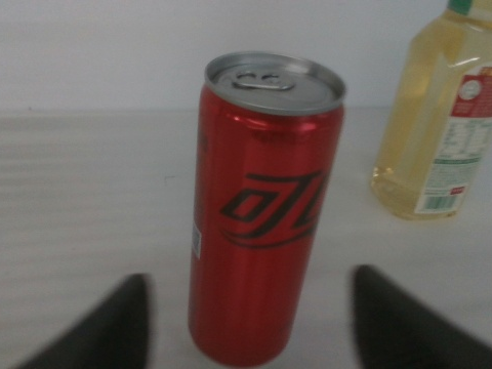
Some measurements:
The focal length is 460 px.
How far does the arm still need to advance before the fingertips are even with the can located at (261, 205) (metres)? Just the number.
0.060

